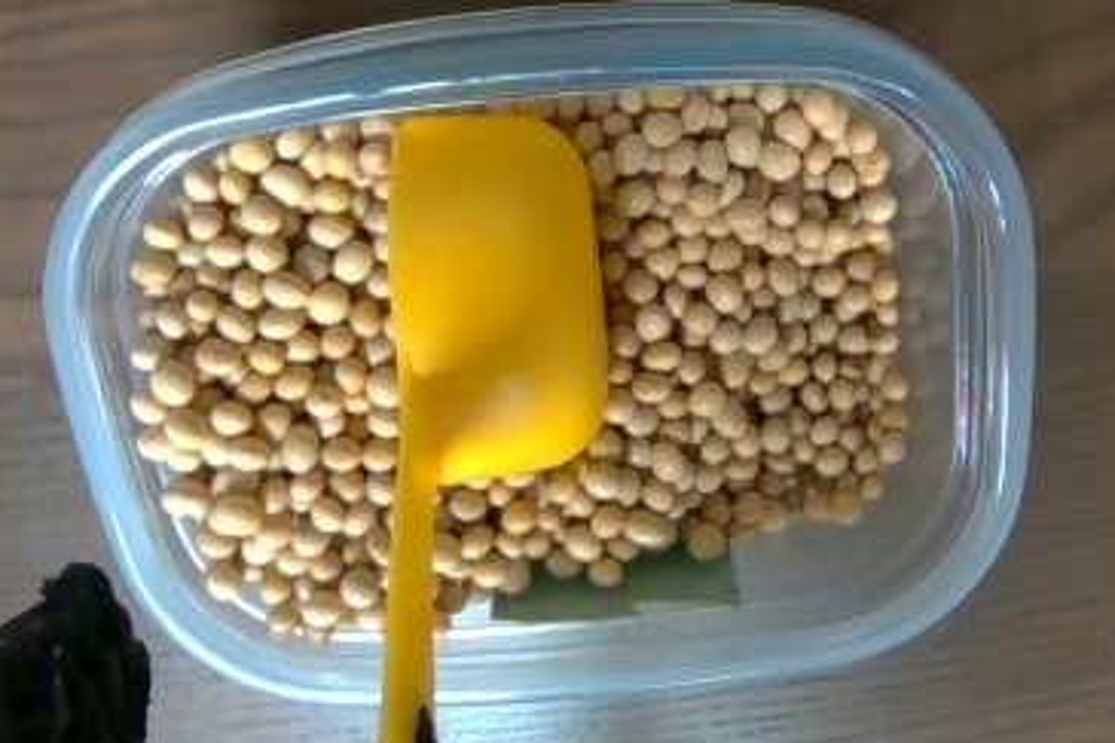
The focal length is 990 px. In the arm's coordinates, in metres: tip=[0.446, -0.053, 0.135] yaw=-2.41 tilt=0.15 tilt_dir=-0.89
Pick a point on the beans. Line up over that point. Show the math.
Beans: pixel (746, 313)
Spot straight below the gripper: (597, 377)
Error right in the image ≈ 0.028 m
Error up in the image ≈ 0.003 m
Image right, in the arm's axes = (cos(yaw), sin(yaw)) = (cos(-2.41), sin(-2.41)) = (-0.744, -0.668)
Image up, in the arm's axes = (-sin(yaw), cos(yaw)) = (0.668, -0.744)
Move = error right · image right + error up · image up = 0.028 · (-0.744, -0.668) + 0.003 · (0.668, -0.744) = (-0.019, -0.021) m
Goal = tip + move = (0.446, -0.053) + (-0.019, -0.021) = (0.427, -0.074) m
Distance to move = √((-0.019)² + (-0.021)²) = 0.028 m
Already lined up (within 0.02 m)? 0.028 ≥ 0.02, so no
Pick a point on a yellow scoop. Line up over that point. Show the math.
Yellow scoop: pixel (496, 298)
Spot straight below the gripper: (597, 377)
Error right in the image ≈ -0.016 m
Error up in the image ≈ 0.014 m
Image right, in the arm's axes = (cos(yaw), sin(yaw)) = (cos(-2.41), sin(-2.41)) = (-0.744, -0.668)
Image up, in the arm's axes = (-sin(yaw), cos(yaw)) = (0.668, -0.744)
Move = error right · image right + error up · image up = -0.016 · (-0.744, -0.668) + 0.014 · (0.668, -0.744) = (0.021, 0.000) m
Goal = tip + move = (0.446, -0.053) + (0.021, 0.000) = (0.467, -0.053) m
Distance to move = √(0.021² + 0.000²) = 0.021 m
Already lined up (within 0.02 m)? 0.021 ≥ 0.02, so no
